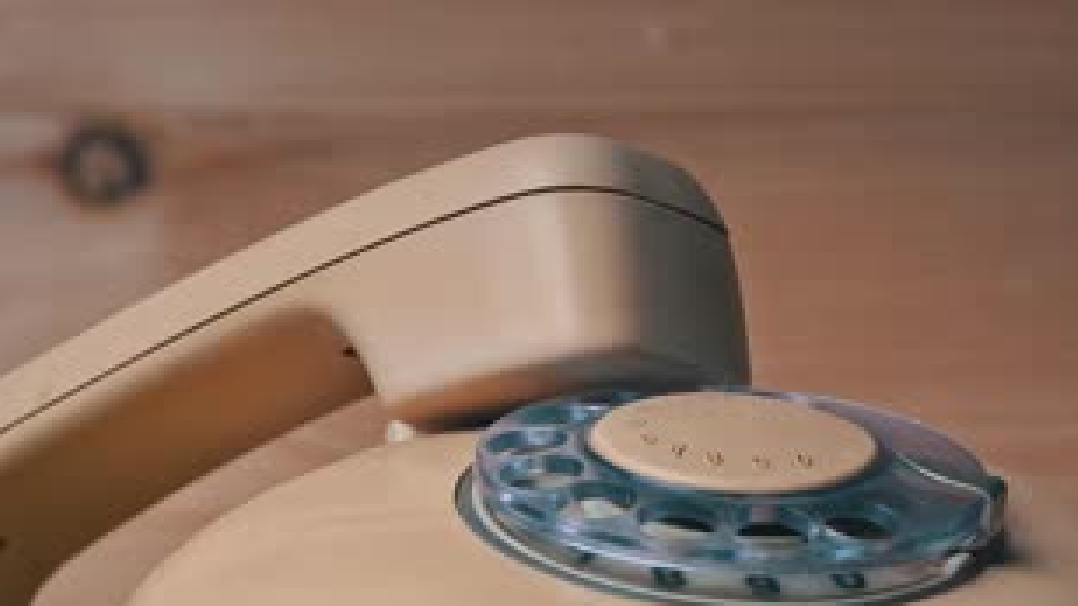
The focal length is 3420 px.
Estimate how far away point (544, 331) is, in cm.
53.9
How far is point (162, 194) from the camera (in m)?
0.765
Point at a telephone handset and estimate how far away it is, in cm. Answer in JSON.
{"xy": [187, 411], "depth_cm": 60.0}
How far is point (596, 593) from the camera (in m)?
0.462
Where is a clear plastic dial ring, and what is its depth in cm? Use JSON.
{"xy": [733, 495], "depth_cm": 47.2}
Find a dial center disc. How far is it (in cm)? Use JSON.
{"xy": [733, 443], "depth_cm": 48.5}
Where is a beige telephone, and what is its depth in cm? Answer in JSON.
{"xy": [516, 600], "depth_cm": 46.2}
